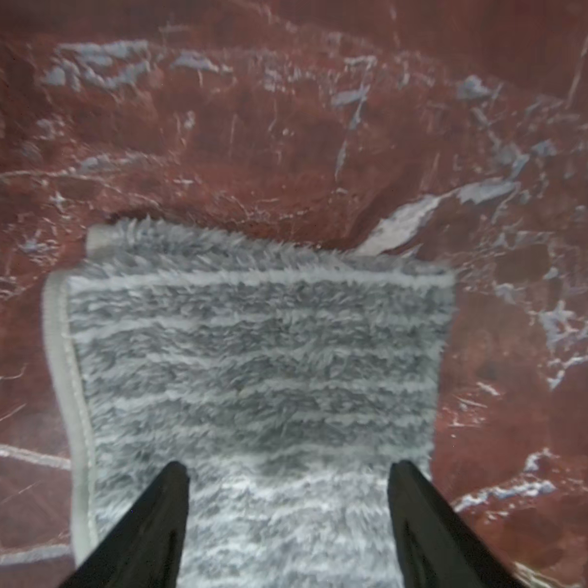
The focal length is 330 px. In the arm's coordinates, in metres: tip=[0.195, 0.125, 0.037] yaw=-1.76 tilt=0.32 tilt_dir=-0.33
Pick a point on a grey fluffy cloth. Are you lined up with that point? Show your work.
Grey fluffy cloth: at (244, 358)
Where the gripper would land: (286, 424)
Error right in the picture ~ -0.015 m
Error up in the picture ~ 0.024 m
Picture right, in the arm's axes = (cos(yaw), sin(yaw)) = (cos(-1.76), sin(-1.76)) = (-0.188, -0.982)
Picture up, in the arm's axes = (-sin(yaw), cos(yaw)) = (0.982, -0.188)
Move = error right * picture right + error up * picture up = -0.015 * (-0.188, -0.982) + 0.024 * (0.982, -0.188) = (0.026, 0.010) m
Target = tip + move = (0.195, 0.125) + (0.026, 0.010) = (0.221, 0.135) m
Length of the move = sqrt(0.026**2 + 0.010**2) = 0.028 m
Lined up (within 0.02 m)? 0.028 >= 0.02, so no
